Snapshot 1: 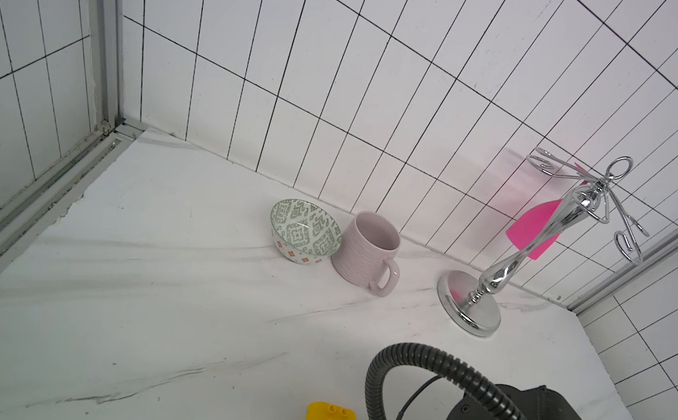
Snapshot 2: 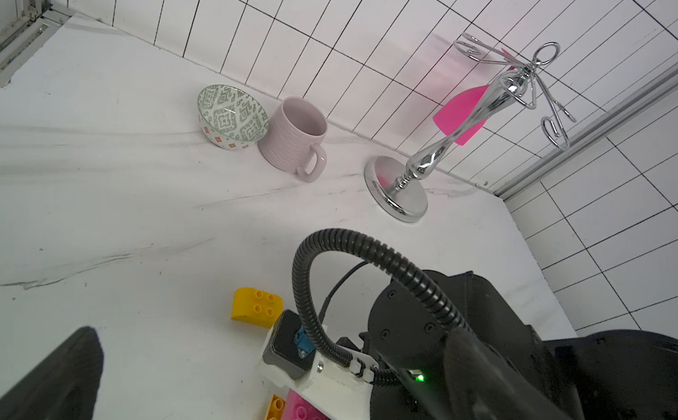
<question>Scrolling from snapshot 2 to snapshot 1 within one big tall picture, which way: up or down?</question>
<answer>Up</answer>
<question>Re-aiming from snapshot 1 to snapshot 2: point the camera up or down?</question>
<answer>Down</answer>
